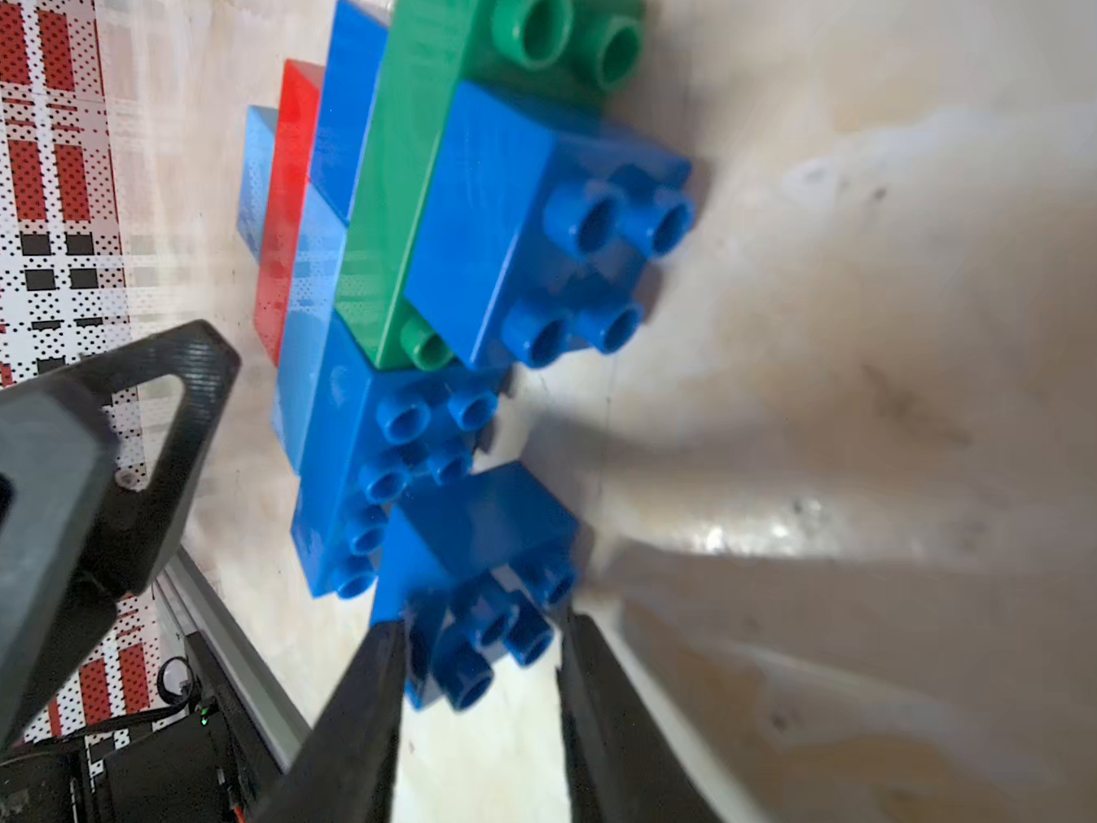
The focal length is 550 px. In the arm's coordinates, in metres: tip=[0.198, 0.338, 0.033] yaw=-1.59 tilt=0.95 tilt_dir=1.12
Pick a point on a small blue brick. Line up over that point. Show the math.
Small blue brick: pixel (475, 539)
Spot straight below the gripper: (477, 663)
Gap right in the picture ≈ -0.003 m
Gap up in the picture ≈ 0.019 m
Picture right, in the arm's axes = (cos(yaw), sin(yaw)) = (cos(-1.59), sin(-1.59)) = (-0.019, -1.000)
Picture up, in the arm's axes = (-sin(yaw), cos(yaw)) = (1.000, -0.019)
Move = gap right × picture right + gap up × picture up = -0.003 × (-0.019, -1.000) + 0.019 × (1.000, -0.019) = (0.019, 0.003) m
Target = tip + move = (0.198, 0.338) + (0.019, 0.003) = (0.217, 0.341) m
Distance to move = √(0.019² + 0.003²) = 0.019 m
Already lined up (within 0.02 m)? 0.019 < 0.02, so yes
